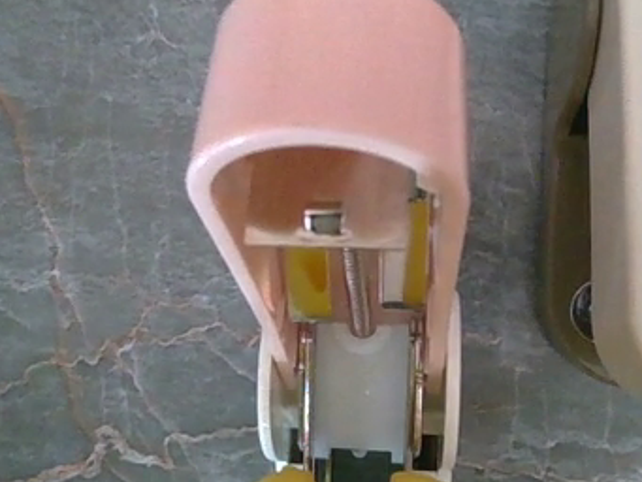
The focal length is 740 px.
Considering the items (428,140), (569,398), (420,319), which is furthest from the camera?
(569,398)

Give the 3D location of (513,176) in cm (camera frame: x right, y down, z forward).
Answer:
(3.2, -1.1, 11.9)

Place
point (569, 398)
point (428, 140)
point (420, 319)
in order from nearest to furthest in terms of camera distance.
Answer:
point (428, 140), point (420, 319), point (569, 398)

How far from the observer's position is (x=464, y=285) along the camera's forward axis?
0.394 feet

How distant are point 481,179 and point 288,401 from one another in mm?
48

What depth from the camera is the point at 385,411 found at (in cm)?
10.1

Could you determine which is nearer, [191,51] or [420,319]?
[420,319]

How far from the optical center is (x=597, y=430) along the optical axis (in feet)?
0.385

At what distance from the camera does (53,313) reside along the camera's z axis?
129 millimetres

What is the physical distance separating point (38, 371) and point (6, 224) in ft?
0.085

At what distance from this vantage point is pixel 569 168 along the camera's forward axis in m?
0.109

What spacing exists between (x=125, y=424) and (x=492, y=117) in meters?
0.081

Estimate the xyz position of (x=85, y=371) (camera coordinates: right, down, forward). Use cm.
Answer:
(-4.0, 2.2, 12.8)

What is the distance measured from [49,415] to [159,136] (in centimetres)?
5.2

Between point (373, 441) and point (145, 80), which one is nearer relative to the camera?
point (373, 441)

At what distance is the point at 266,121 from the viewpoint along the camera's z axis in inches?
1.99

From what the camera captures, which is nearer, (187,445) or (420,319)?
(420,319)

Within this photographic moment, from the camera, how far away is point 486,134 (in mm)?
120

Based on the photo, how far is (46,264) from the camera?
12.9cm

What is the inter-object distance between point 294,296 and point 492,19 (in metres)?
0.064

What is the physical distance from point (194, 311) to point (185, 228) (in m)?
0.014

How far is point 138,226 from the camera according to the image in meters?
0.127

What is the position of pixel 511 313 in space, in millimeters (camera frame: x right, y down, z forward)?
(31, 12, 119)
